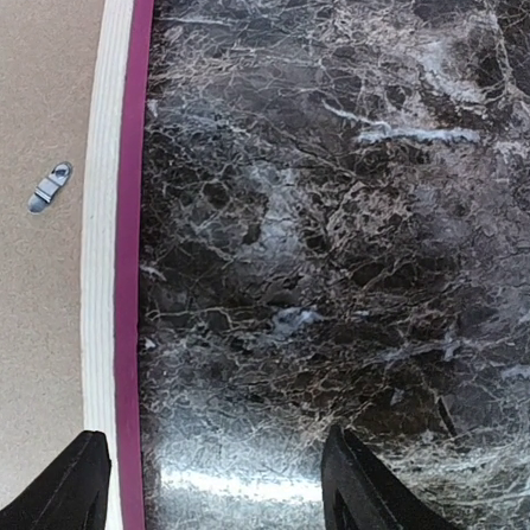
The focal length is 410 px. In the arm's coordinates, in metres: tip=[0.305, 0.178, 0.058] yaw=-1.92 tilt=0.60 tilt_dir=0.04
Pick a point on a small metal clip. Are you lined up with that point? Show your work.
Small metal clip: at (48, 189)
Going straight down, the gripper lands at: (250, 403)
Gap right in the picture: about -0.078 m
Gap up in the picture: about 0.081 m
Picture right, in the arm's axes = (cos(yaw), sin(yaw)) = (cos(-1.92), sin(-1.92)) = (-0.342, -0.940)
Picture up, in the arm's axes = (-sin(yaw), cos(yaw)) = (0.940, -0.342)
Move = gap right * picture right + gap up * picture up = -0.078 * (-0.342, -0.940) + 0.081 * (0.940, -0.342) = (0.103, 0.046) m
Goal = tip + move = (0.305, 0.178) + (0.103, 0.046) = (0.408, 0.224) m
Length of the move = sqrt(0.103^2 + 0.046^2) = 0.113 m
Lined up (within 0.02 m)? 0.113 >= 0.02, so no
